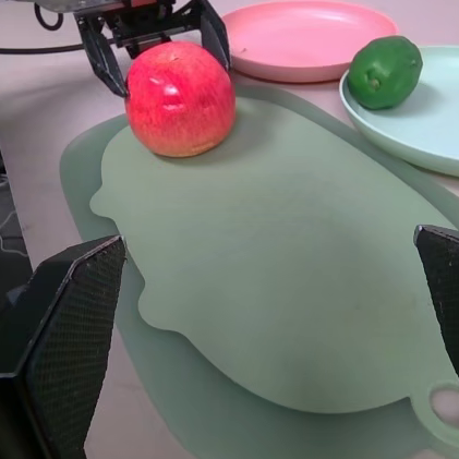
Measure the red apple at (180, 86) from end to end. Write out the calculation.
Physical size ≈ 7.7 cm
Opposite edges: (180, 41), (180, 156)
Size in pixels = 156 - 41 = 115 px
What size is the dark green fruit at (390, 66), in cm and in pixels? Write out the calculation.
Physical size ≈ 5.9 cm
Opposite edges: (357, 100), (414, 43)
Size in pixels = √((414 - 357)² + (100 - 43)²) = 81 px
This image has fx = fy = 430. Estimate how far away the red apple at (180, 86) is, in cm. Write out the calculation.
Depth = focal length · physical size / size in pixels = 430 · 7.7 / 115 = 28.8 cm
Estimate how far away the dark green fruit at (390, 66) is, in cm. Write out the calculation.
Depth = focal length · physical size / size in pixels = 430 · 5.9 / 81 = 31.3 cm
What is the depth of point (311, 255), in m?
0.24
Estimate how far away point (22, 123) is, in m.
0.38
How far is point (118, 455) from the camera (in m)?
0.17
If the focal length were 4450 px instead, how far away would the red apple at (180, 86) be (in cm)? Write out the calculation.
Depth = focal length · physical size / size in pixels = 4450 · 7.7 / 115 = 298.0 cm
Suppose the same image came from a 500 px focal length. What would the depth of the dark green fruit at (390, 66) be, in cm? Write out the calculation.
Depth = focal length · physical size / size in pixels = 500 · 5.9 / 81 = 36.4 cm
